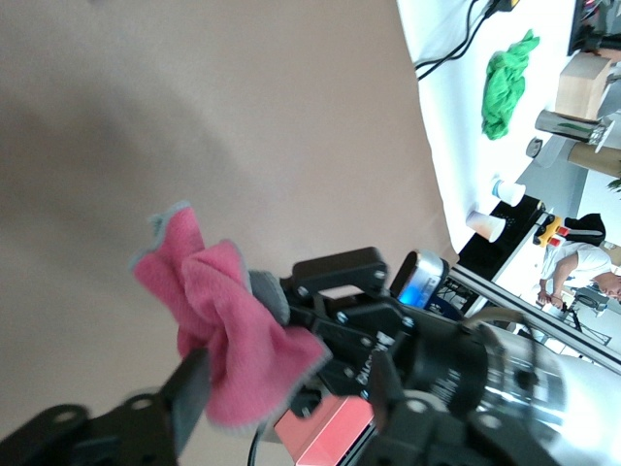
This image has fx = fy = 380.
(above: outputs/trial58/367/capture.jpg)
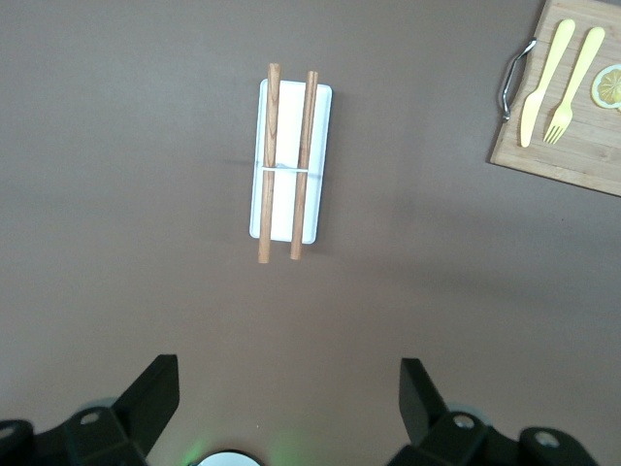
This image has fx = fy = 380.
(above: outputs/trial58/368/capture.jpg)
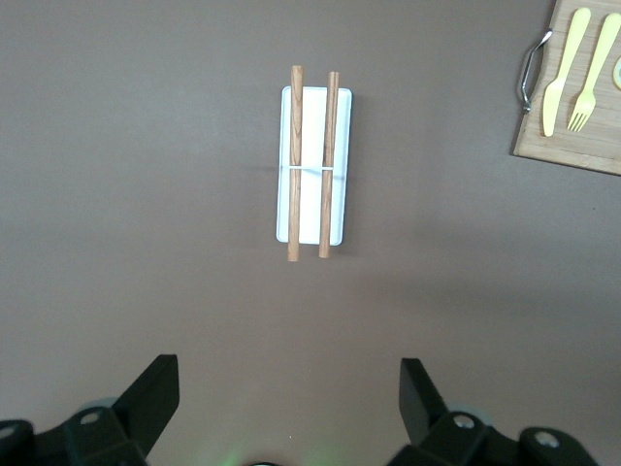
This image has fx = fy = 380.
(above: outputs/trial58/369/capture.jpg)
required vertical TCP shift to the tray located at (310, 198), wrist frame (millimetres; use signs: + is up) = 85
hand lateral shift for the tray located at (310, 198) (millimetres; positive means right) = 6
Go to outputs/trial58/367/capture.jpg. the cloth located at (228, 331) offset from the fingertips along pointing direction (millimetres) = 29
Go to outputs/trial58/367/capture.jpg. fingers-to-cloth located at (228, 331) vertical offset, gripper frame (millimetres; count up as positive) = 11
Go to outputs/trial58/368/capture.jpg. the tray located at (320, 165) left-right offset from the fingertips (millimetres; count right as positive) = 20
